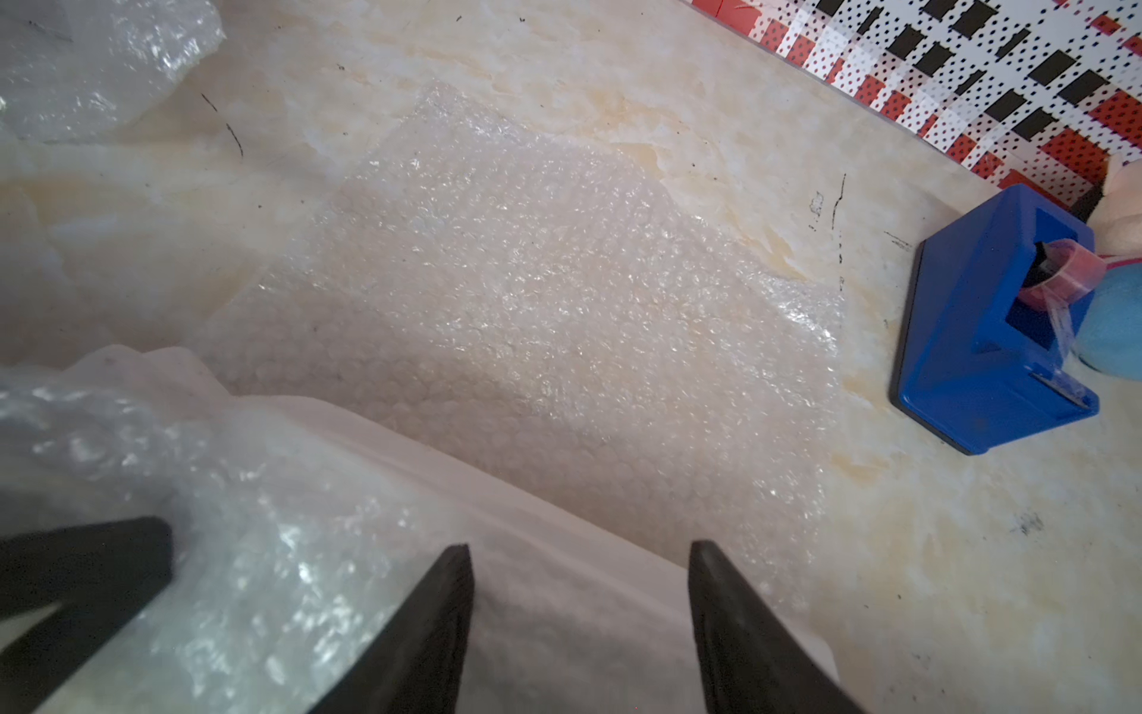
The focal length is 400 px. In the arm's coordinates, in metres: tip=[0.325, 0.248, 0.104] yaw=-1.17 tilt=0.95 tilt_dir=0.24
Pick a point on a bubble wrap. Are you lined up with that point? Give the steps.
Bubble wrap: at (501, 301)
Going straight down, the gripper lands at: (531, 573)
Error right in the image ~ -0.024 m
Error up in the image ~ 0.125 m
Image right, in the arm's axes = (cos(yaw), sin(yaw)) = (cos(-1.17), sin(-1.17)) = (0.390, -0.921)
Image up, in the arm's axes = (-sin(yaw), cos(yaw)) = (0.921, 0.390)
Move = error right * image right + error up * image up = -0.024 * (0.390, -0.921) + 0.125 * (0.921, 0.390) = (0.106, 0.071) m
Target = tip + move = (0.325, 0.248) + (0.106, 0.071) = (0.431, 0.319) m
Length of the move = sqrt(0.106**2 + 0.071**2) = 0.128 m
Lined up (within 0.02 m)? 0.128 >= 0.02, so no
